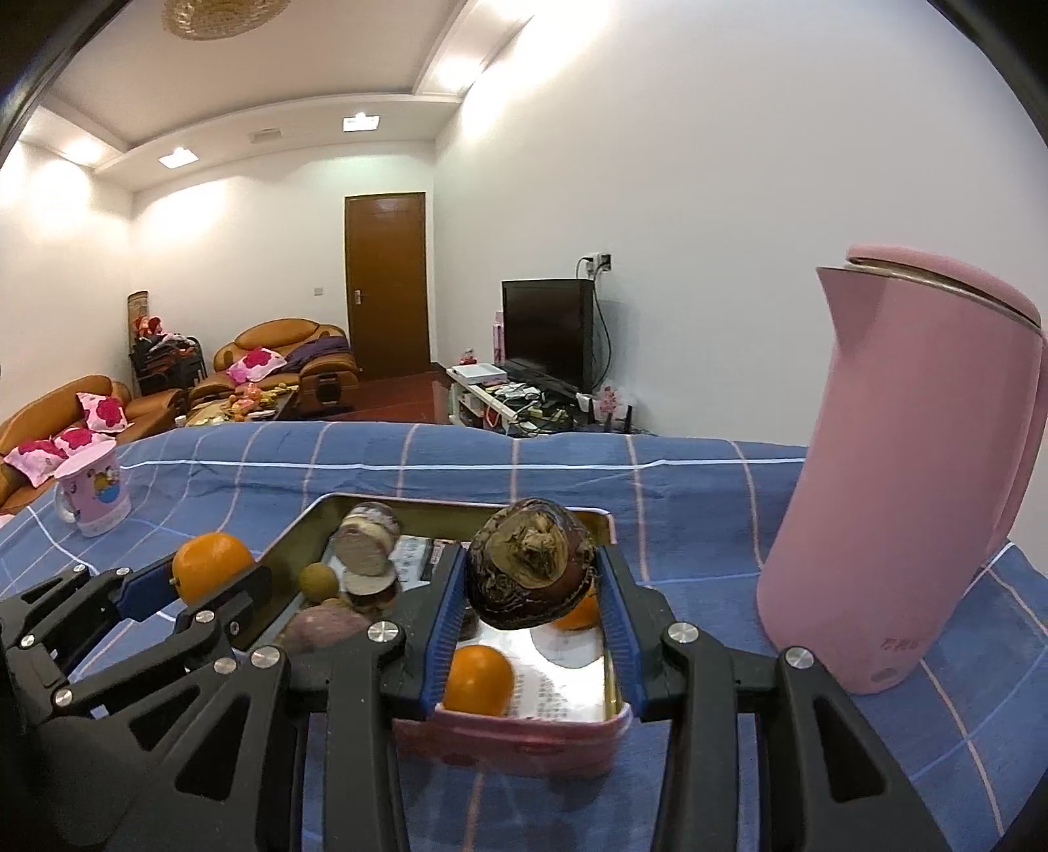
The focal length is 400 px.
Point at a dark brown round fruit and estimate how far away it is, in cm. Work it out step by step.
Pixel: (532, 554)
Edge pixels: (470, 563), (592, 563)
Span in the image = 592 − 470 = 122 px
True span ≈ 3.5 cm
Depth = focal length × true span ÷ span in the image = 400 × 3.5 ÷ 122 = 11.5 cm
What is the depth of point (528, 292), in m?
1.78
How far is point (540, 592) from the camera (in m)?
0.10
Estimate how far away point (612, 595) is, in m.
0.09
